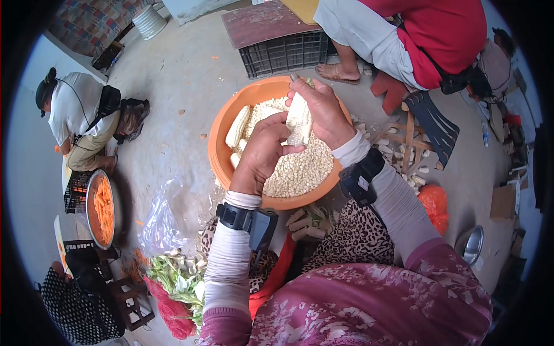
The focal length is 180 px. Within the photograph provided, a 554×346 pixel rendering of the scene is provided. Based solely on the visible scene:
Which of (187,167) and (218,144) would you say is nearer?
(218,144)

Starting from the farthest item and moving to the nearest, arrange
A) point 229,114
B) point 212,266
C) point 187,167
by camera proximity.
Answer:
point 187,167 > point 229,114 > point 212,266

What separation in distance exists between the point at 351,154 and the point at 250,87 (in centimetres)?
53.9

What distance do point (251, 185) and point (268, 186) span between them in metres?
0.384

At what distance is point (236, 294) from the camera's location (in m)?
0.224

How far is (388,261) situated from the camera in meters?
0.323

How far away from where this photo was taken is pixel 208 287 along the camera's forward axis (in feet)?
0.760

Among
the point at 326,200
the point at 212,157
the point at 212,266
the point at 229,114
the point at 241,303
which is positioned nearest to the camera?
the point at 241,303

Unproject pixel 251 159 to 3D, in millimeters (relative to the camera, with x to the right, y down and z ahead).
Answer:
(-38, -14, 253)

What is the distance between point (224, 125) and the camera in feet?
2.110

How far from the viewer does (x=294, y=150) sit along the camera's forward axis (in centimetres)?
33.0

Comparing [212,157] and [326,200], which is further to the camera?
[326,200]

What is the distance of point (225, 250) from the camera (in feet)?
0.830

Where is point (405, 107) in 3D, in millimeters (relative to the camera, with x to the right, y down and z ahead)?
(410, -196, 439)

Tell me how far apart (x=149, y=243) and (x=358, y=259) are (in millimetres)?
863

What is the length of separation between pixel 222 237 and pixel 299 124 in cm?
22.6

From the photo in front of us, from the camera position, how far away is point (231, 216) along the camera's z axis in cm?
25.6

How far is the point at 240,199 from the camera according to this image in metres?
0.260

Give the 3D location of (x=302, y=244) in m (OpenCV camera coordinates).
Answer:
(0.095, 0.297, 0.644)

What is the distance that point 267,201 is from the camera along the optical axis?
25.39 inches

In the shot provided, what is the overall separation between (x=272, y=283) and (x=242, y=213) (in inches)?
8.10

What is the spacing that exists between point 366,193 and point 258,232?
169 millimetres

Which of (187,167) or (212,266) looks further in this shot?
(187,167)
